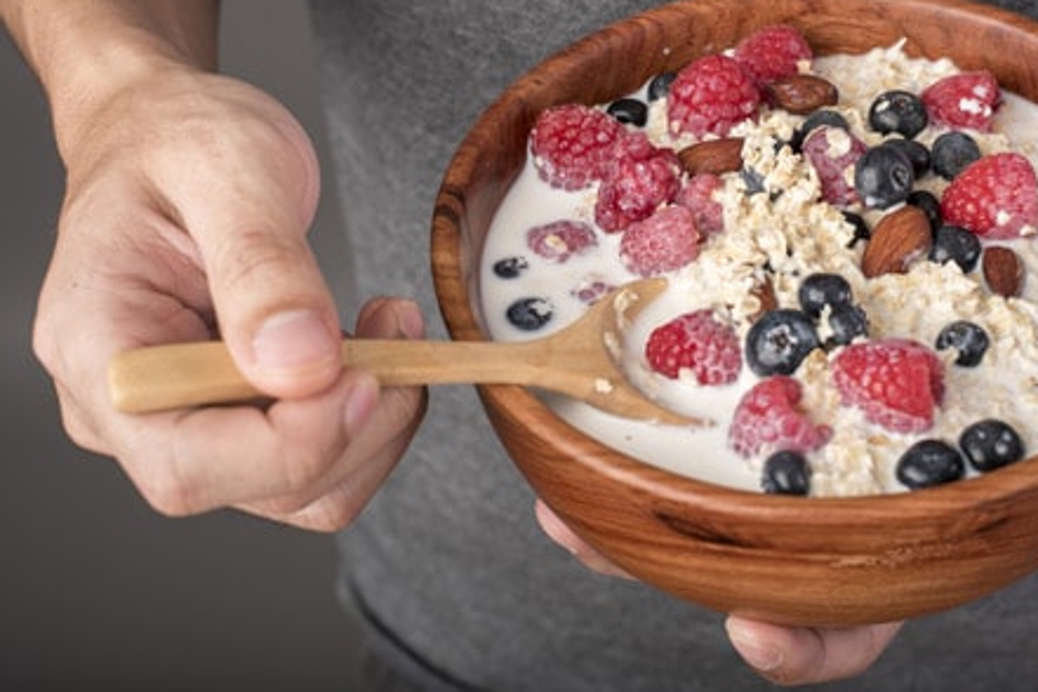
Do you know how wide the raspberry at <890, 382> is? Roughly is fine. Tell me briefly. Roughly 20 millimeters.
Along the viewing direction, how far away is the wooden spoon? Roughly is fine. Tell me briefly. Roughly 669 millimeters.
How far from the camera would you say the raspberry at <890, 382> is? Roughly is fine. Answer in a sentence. I'd estimate 667 millimeters.
